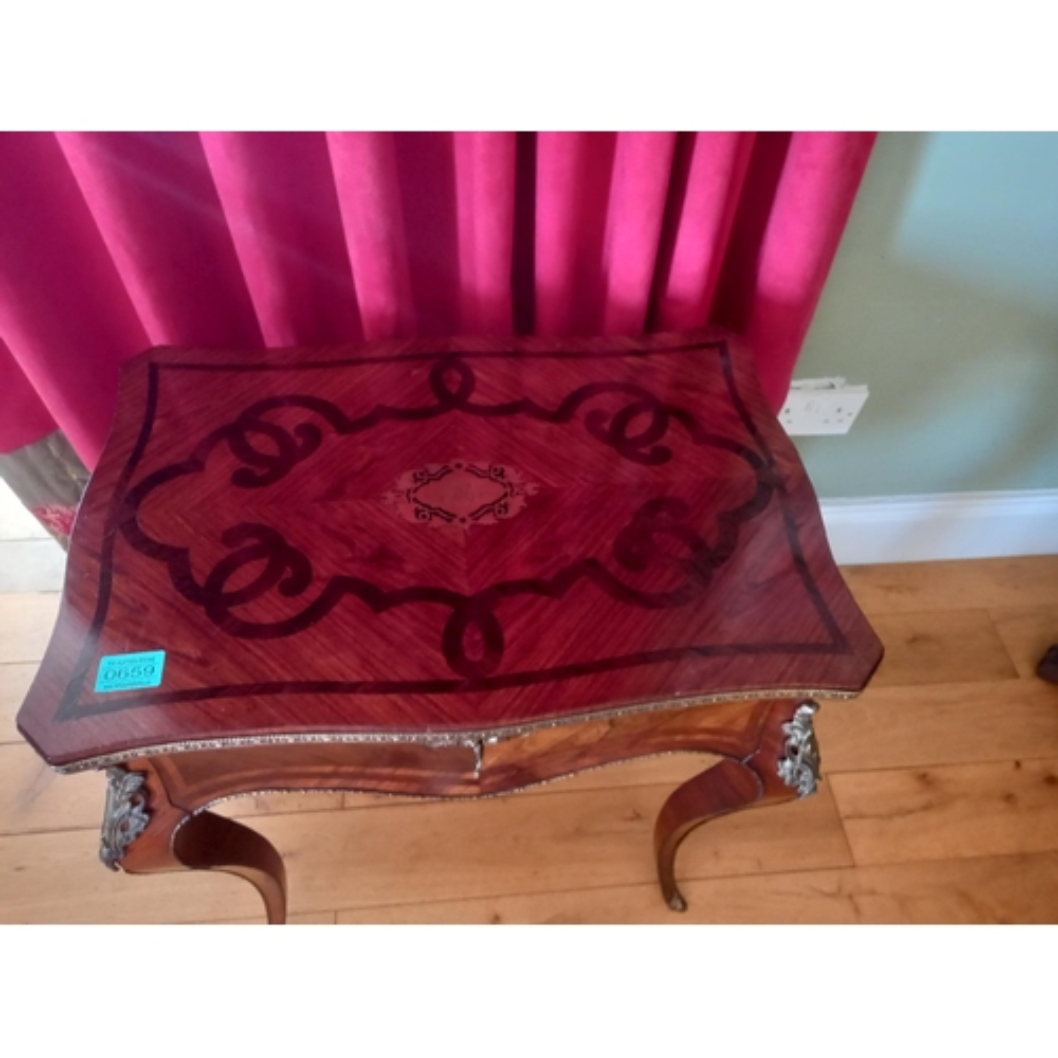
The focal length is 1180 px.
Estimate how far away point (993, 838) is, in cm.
168.3
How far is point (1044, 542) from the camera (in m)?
1.967
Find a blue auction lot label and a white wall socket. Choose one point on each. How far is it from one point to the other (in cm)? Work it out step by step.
Blue auction lot label: pixel (130, 671), depth ≈ 103.7 cm
White wall socket: pixel (822, 407), depth ≈ 164.0 cm
Difference in the image plane ≈ 81.3 cm
Depth difference = 164.0 − 103.7 = 60.3 cm
Total distance = √(difference in the image plane² + depth difference²) = √(81.3² + 60.3²) = 101.2 cm
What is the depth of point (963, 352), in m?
1.593
